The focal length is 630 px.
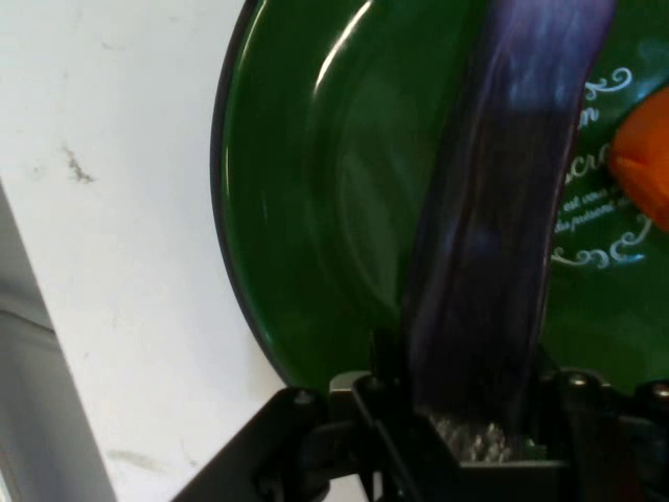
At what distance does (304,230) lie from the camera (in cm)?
23.4

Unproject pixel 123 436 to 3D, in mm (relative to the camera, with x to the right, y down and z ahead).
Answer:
(-92, 81, 278)

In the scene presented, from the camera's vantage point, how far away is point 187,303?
0.258m

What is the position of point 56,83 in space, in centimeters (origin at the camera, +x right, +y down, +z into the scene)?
(-11.0, -6.6, 25.2)

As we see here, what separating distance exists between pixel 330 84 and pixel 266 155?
0.034 m

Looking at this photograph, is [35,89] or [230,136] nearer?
[230,136]

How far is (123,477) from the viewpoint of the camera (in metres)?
0.282

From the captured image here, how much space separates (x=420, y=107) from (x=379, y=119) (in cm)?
1.5

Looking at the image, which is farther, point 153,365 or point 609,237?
point 153,365

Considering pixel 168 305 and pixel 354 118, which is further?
pixel 168 305

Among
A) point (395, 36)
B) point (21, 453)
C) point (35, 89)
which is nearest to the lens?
point (395, 36)

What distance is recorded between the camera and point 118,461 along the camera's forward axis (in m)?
0.281

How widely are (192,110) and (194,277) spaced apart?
0.066m

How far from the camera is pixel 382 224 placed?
0.761 feet

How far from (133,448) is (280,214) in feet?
0.425

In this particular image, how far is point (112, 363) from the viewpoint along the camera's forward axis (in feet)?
0.893

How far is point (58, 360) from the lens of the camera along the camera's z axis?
1.851 ft

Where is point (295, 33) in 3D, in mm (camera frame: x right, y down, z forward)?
(-14, -74, 216)

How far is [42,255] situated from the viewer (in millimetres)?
270

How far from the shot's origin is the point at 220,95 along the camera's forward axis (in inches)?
9.02

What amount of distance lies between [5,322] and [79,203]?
1.022ft

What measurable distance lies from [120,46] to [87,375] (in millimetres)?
139

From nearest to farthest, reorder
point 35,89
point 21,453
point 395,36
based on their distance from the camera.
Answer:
point 395,36 → point 35,89 → point 21,453
